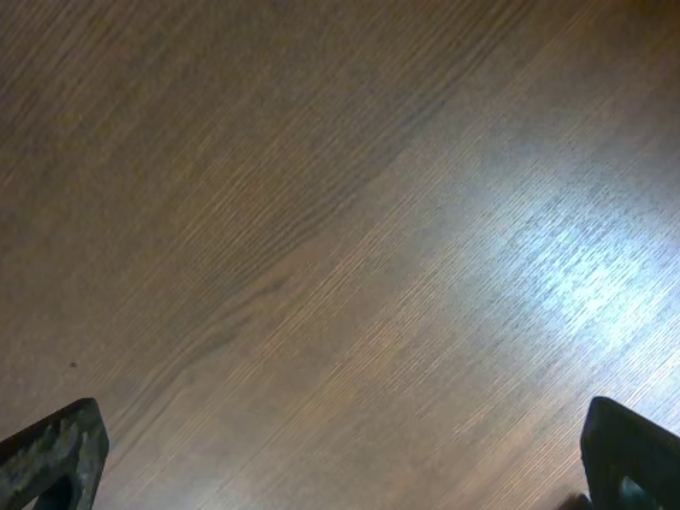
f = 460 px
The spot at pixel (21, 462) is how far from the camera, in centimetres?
That's 7.1 cm.
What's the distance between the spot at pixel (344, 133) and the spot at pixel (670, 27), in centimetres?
About 23.0 cm, straight-line.
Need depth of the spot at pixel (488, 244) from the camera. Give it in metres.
That's 0.323 m.
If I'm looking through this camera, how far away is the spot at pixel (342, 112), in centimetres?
It's 29.3 cm away.
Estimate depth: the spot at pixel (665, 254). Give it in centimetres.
The depth is 33.9 cm.
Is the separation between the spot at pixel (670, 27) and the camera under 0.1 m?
No.
